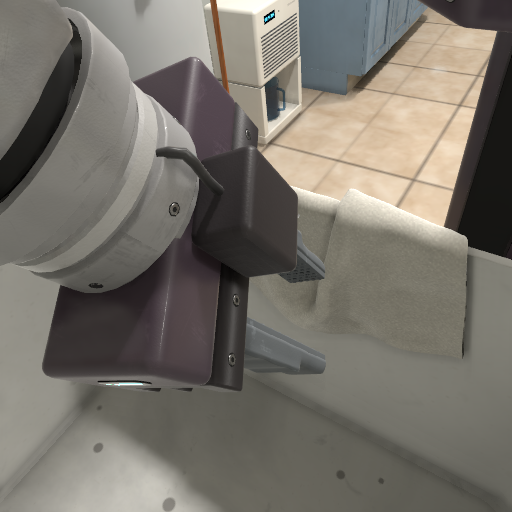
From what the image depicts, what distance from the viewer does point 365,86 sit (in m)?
2.321

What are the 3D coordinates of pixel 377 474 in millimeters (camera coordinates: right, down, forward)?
(138, 248, 508)

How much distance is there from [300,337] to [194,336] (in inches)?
14.79

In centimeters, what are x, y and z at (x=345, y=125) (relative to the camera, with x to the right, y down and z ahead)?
(41.4, -60.4, 207.4)

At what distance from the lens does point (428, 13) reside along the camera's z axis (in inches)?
115.86

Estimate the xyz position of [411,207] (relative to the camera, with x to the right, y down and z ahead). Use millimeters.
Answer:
(568, -177, 1637)

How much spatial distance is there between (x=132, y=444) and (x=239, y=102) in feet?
5.371

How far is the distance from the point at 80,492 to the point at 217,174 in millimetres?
525

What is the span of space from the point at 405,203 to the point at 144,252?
1650 mm

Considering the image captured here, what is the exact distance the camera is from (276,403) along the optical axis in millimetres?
578

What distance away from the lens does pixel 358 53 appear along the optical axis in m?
2.096

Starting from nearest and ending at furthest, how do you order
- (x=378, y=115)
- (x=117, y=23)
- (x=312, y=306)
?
1. (x=312, y=306)
2. (x=117, y=23)
3. (x=378, y=115)

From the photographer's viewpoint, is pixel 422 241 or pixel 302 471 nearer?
pixel 422 241

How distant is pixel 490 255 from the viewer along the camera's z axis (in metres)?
0.311

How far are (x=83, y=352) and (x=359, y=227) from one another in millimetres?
246

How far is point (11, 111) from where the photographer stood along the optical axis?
0.284ft

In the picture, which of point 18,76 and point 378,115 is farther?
point 378,115

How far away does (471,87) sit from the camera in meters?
2.209

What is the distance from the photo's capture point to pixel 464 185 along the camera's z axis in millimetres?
817

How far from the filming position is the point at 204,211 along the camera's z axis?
5.45 inches

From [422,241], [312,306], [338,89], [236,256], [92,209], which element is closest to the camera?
[92,209]

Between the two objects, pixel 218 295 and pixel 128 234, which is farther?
pixel 218 295

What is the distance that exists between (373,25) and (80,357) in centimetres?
225.8
